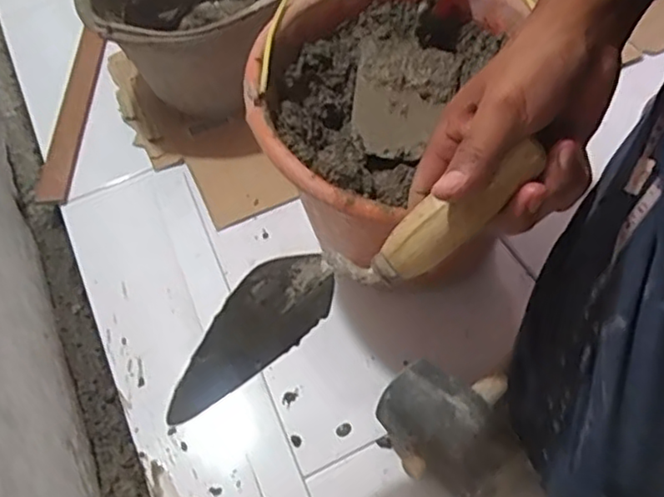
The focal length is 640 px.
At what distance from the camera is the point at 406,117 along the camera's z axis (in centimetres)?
55.9

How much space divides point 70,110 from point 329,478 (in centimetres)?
55.5

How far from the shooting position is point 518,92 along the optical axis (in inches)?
13.52

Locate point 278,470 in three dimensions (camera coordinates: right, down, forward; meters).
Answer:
(-0.046, 0.188, 0.544)

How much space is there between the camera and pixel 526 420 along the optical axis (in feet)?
1.60

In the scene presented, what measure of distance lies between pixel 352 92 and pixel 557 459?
1.160ft

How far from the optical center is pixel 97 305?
0.65m

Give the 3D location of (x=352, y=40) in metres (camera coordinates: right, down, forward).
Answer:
(0.019, -0.197, 0.606)

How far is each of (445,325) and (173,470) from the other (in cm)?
27.5

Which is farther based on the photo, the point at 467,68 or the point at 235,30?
the point at 235,30

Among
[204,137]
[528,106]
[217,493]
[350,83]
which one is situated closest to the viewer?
[528,106]

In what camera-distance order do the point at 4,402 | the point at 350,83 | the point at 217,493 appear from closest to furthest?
1. the point at 4,402
2. the point at 217,493
3. the point at 350,83

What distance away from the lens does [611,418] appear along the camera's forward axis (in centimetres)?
40.2

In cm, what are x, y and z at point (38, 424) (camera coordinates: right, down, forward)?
(-22.4, 13.4, 49.1)

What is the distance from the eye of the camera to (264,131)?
0.50m

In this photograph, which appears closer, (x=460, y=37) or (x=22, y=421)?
(x=22, y=421)

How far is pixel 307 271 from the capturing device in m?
0.39

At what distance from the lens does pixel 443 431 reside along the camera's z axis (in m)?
0.48

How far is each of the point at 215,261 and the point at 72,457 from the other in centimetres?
23.1

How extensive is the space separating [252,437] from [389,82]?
33.7cm

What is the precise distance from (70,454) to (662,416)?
44.4 cm

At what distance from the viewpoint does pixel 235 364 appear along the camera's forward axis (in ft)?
1.35
